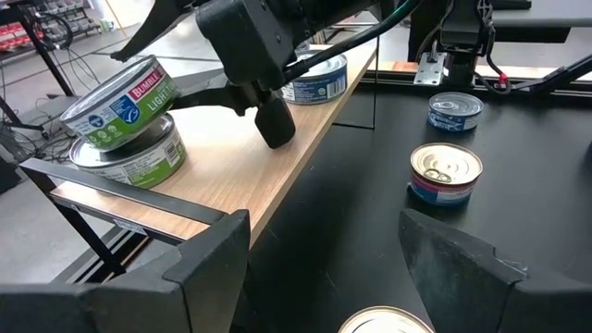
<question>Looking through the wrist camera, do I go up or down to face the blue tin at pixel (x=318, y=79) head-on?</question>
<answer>up</answer>
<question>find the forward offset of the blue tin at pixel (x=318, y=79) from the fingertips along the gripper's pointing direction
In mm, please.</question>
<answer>about 229 mm</answer>
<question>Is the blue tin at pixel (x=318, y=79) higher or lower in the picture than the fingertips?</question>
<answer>higher</answer>
